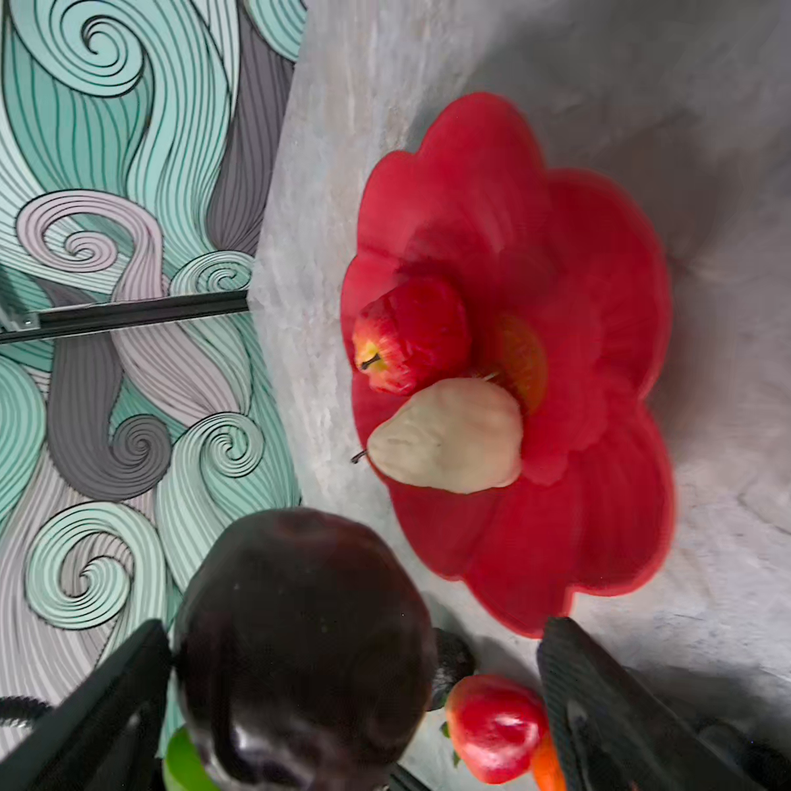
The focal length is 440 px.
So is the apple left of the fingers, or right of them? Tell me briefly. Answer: Pretty sure it's right.
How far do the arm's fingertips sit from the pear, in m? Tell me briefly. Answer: Approximately 0.157 m.
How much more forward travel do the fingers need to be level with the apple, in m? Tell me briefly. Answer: Approx. 0.183 m.
